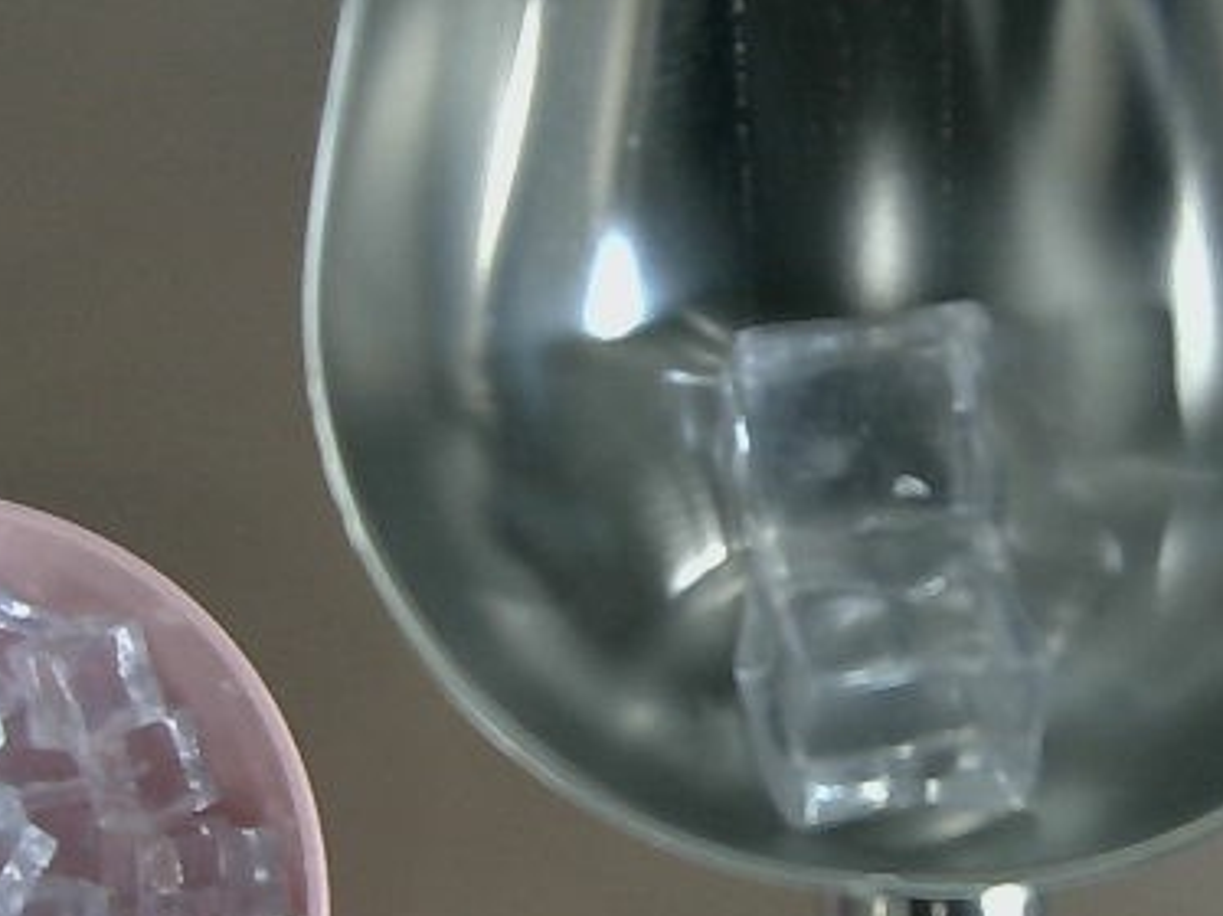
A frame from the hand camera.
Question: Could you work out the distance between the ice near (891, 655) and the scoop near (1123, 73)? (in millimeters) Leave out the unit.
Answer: 74

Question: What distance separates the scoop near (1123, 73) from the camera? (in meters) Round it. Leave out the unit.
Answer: 0.17

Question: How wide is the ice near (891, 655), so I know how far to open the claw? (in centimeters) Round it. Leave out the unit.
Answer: 3

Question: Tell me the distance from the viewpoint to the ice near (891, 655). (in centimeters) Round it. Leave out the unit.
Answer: 15

